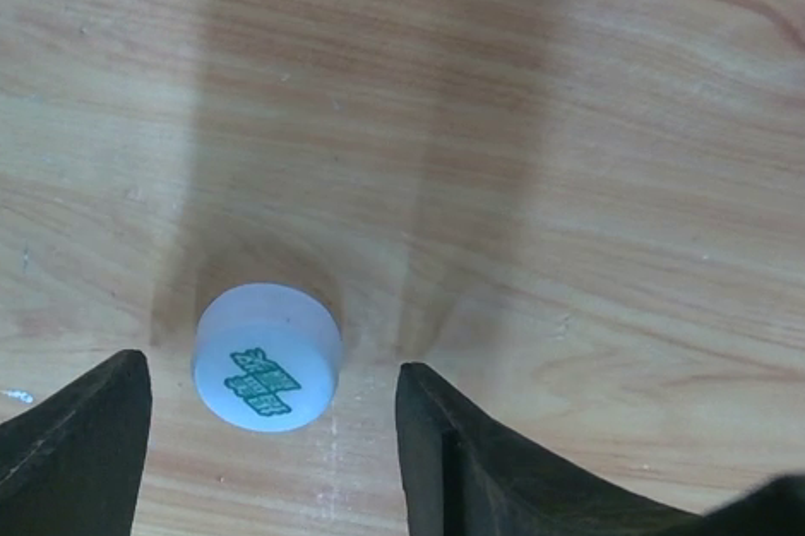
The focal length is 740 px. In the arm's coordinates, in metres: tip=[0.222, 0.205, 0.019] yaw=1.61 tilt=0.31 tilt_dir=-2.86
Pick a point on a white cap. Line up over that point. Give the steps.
White cap: pixel (266, 358)
Spot straight below the gripper: (269, 368)
Gap right in the picture: about 0.001 m
Gap up in the picture: about 0.008 m
Picture right, in the arm's axes = (cos(yaw), sin(yaw)) = (cos(1.61), sin(1.61)) = (-0.039, 0.999)
Picture up, in the arm's axes = (-sin(yaw), cos(yaw)) = (-0.999, -0.039)
Move = gap right * picture right + gap up * picture up = 0.001 * (-0.039, 0.999) + 0.008 * (-0.999, -0.039) = (-0.008, 0.001) m
Target = tip + move = (0.222, 0.205) + (-0.008, 0.001) = (0.214, 0.206) m
Distance to move = sqrt((-0.008)^2 + 0.001^2) = 0.008 m
Already lined up (within 0.02 m)? 0.008 < 0.02, so yes
